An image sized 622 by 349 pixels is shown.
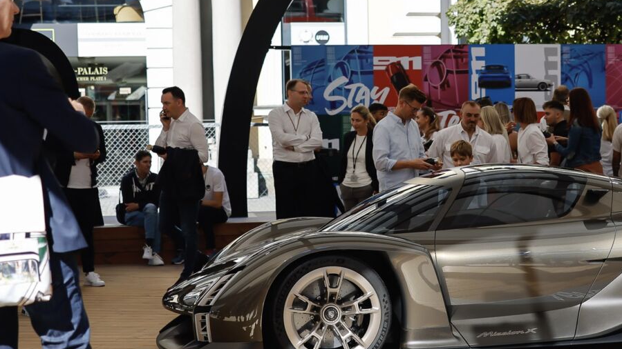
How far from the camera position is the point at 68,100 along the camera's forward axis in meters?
3.77

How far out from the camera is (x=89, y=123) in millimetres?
3765

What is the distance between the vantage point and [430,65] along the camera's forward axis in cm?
1511

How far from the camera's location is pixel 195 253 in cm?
993

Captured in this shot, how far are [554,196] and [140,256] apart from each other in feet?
23.2

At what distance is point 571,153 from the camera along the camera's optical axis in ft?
32.9

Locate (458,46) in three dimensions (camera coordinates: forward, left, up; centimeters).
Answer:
(1508, -203, 176)

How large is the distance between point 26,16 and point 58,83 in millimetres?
26955

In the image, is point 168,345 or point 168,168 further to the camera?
point 168,168

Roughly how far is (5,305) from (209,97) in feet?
80.5

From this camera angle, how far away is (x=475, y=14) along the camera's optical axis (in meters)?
28.6

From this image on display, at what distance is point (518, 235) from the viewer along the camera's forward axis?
21.1 ft

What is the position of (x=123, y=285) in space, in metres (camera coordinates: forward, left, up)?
(10.84, 1.81, -1.08)

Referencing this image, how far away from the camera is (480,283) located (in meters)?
6.39

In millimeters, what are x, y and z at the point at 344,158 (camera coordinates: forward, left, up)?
(10751, -332, 150)

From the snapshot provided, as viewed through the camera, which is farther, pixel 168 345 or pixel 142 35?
pixel 142 35

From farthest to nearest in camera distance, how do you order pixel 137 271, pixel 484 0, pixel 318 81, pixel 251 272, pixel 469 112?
pixel 484 0 → pixel 318 81 → pixel 137 271 → pixel 469 112 → pixel 251 272

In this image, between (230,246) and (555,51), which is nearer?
(230,246)

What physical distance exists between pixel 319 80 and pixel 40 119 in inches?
440

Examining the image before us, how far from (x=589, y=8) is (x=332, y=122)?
13.0 meters

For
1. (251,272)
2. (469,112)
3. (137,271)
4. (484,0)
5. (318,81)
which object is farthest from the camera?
(484,0)

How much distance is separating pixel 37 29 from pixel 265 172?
1424 cm

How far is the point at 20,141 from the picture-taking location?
376 cm
